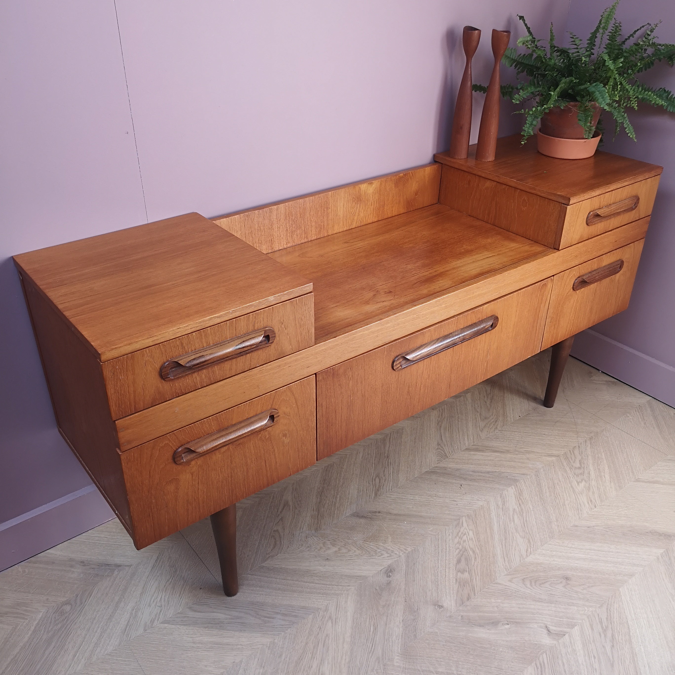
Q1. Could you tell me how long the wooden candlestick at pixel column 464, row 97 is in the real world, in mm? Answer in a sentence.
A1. Measured along its longest side, the wooden candlestick at pixel column 464, row 97 is about 308 mm.

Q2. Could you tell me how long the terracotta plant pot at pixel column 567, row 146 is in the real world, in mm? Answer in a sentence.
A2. Measured along its longest side, the terracotta plant pot at pixel column 567, row 146 is about 144 mm.

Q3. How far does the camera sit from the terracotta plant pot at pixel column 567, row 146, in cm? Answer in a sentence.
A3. The camera sees the terracotta plant pot at pixel column 567, row 146 at a depth of 239.4 cm.

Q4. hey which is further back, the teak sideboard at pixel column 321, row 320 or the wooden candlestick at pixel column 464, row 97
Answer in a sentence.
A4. Between the teak sideboard at pixel column 321, row 320 and the wooden candlestick at pixel column 464, row 97, the one lying at greater depth is the wooden candlestick.

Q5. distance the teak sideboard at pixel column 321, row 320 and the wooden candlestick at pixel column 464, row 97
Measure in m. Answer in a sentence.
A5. From the teak sideboard at pixel column 321, row 320 to the wooden candlestick at pixel column 464, row 97 it is 0.731 m.

